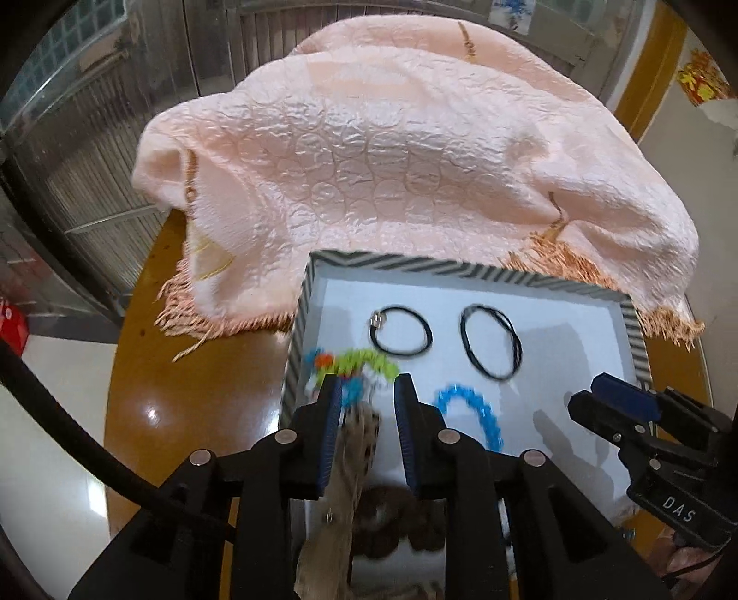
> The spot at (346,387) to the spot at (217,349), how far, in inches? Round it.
Around 4 in.
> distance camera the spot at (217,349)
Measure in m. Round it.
I'd say 0.20 m.
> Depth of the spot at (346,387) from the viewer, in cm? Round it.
17 cm.
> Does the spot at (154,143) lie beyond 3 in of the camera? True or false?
true
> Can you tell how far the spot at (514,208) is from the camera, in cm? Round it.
Roughly 24 cm from the viewpoint.
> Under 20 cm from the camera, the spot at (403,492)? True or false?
true
